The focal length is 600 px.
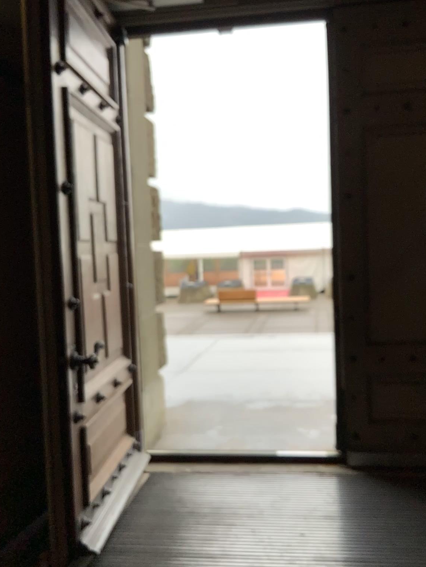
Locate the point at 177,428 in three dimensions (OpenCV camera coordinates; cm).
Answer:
(-28, 112, 468)

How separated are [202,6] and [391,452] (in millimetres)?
3053

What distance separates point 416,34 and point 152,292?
261 centimetres

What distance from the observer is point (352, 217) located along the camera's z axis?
3.81 meters

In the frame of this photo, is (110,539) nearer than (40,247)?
No

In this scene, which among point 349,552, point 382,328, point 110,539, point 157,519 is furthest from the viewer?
point 382,328

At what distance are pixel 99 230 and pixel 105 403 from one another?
0.95m

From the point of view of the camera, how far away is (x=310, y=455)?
400 centimetres

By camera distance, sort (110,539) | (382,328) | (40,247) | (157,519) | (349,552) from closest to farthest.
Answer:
(40,247)
(349,552)
(110,539)
(157,519)
(382,328)

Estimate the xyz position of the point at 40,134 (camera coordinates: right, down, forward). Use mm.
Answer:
(-730, -636, 2592)

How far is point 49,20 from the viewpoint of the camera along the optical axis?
2690mm

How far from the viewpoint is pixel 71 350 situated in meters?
2.77

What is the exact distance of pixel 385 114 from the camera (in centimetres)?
371

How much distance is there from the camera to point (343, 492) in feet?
11.3

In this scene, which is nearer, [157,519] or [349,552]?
[349,552]

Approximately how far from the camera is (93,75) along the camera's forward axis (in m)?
3.37

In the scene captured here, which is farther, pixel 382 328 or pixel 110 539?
pixel 382 328

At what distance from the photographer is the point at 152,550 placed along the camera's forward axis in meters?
2.89

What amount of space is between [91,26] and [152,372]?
2552mm

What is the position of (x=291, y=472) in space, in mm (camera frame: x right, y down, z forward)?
(496, 1202, 3801)

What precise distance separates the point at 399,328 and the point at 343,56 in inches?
68.3

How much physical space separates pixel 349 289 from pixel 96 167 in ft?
5.70

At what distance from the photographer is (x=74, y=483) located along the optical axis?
9.01ft
